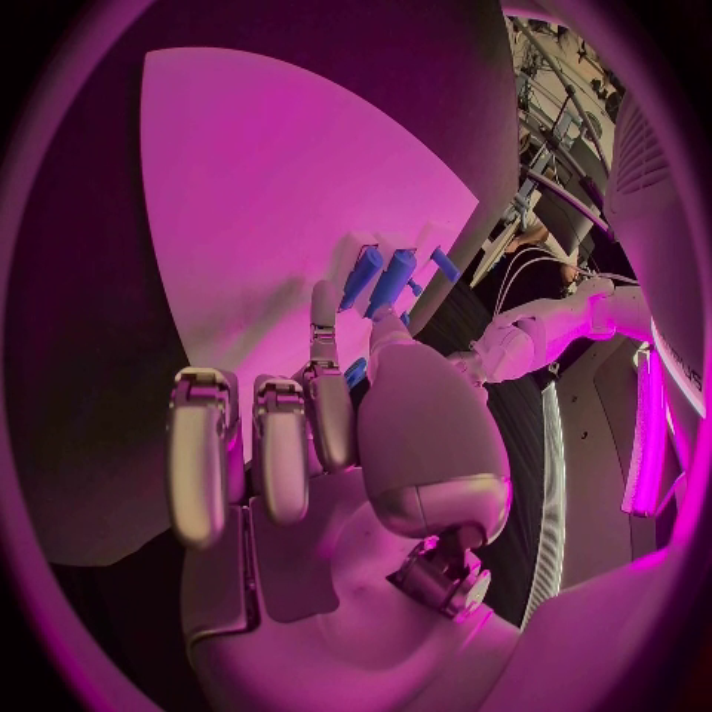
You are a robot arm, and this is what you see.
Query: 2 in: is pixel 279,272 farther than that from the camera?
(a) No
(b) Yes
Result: (b)
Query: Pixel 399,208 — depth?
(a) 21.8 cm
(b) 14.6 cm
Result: (b)
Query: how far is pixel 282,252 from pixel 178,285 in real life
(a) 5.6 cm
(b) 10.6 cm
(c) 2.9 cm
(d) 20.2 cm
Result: (a)
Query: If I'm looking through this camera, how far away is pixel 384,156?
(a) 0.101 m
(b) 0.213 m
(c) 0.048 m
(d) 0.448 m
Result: (a)
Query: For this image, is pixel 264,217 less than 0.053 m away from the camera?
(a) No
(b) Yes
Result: (a)
